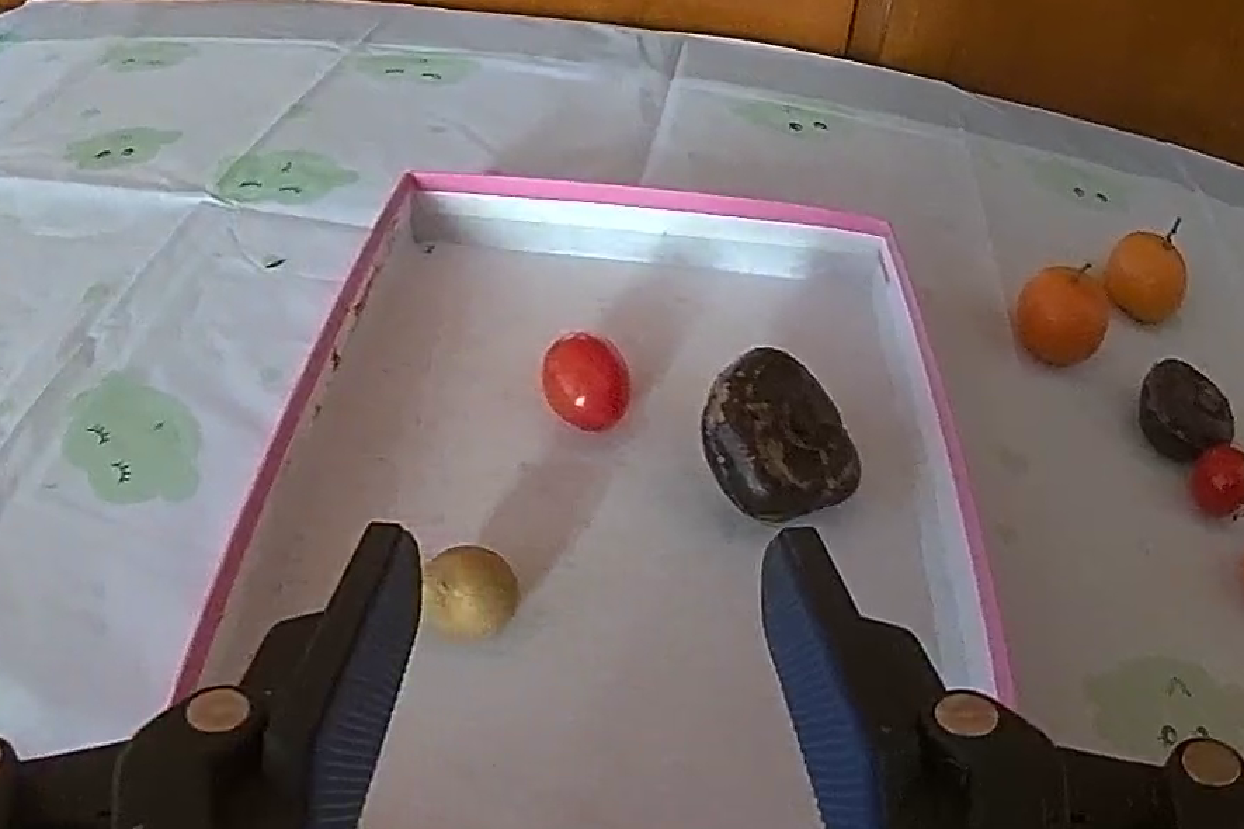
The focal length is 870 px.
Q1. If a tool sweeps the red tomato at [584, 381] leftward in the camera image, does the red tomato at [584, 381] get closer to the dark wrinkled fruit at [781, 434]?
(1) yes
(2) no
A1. (2)

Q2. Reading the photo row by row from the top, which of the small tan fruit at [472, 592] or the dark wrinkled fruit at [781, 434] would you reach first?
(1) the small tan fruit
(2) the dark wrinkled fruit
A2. (2)

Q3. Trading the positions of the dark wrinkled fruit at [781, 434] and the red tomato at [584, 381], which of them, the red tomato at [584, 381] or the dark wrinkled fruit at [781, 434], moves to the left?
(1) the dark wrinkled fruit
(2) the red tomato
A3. (1)

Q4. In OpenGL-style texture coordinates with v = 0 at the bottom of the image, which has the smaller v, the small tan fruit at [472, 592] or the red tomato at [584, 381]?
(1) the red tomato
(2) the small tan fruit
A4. (2)

